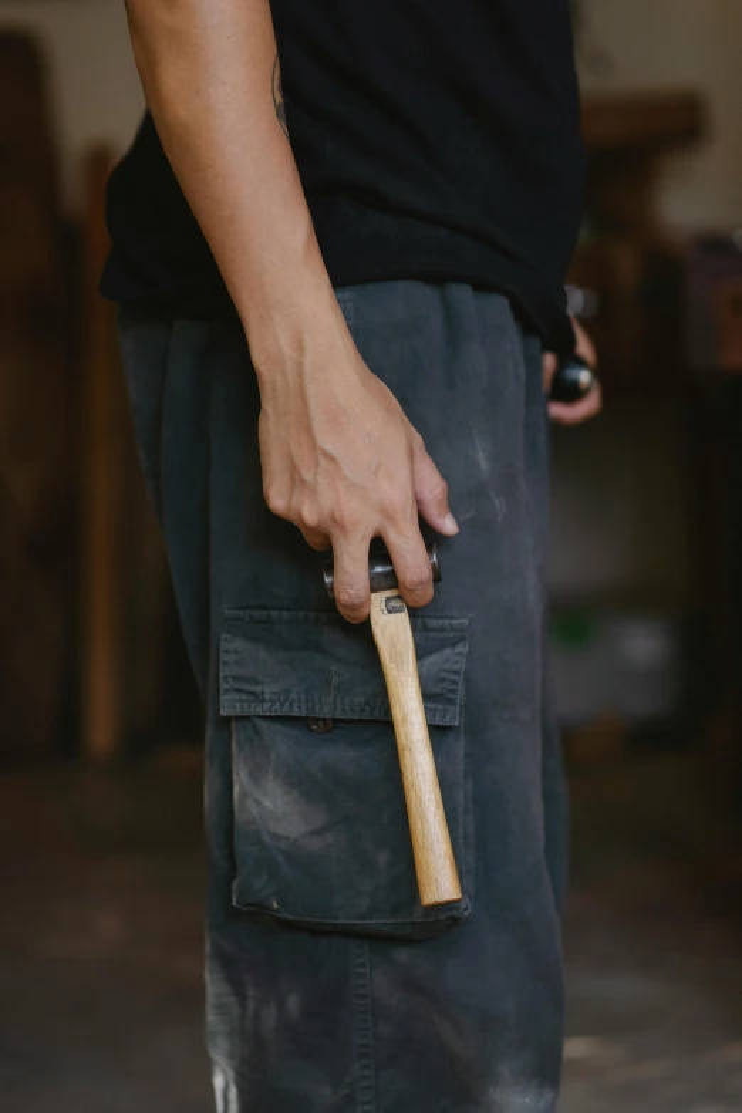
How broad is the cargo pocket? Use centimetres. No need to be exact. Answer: ~14 cm
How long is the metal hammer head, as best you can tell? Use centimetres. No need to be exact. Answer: ~7 cm
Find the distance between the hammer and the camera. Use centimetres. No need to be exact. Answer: ~114 cm
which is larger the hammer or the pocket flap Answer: the hammer
